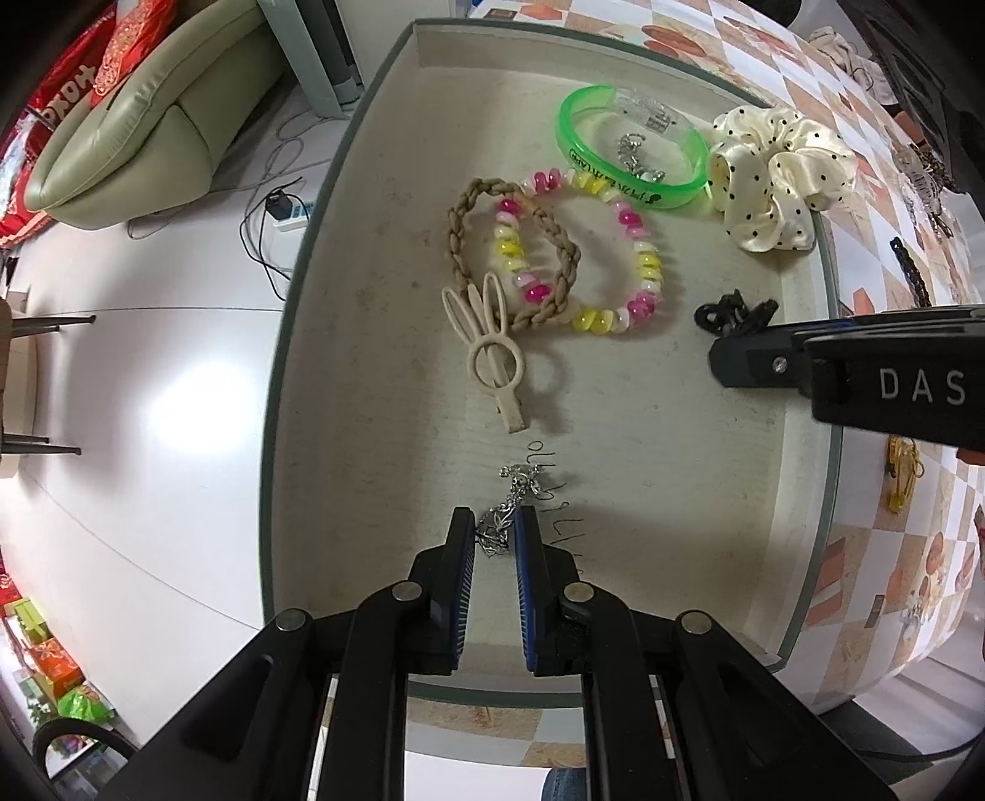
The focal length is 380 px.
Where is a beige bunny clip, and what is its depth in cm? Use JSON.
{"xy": [477, 326], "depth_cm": 12.7}
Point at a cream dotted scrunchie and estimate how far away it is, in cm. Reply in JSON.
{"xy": [777, 168], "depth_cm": 11.1}
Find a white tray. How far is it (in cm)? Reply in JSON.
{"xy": [702, 490], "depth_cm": 13.7}
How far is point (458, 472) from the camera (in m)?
0.133
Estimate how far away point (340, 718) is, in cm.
4.2
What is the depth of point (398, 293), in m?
0.135
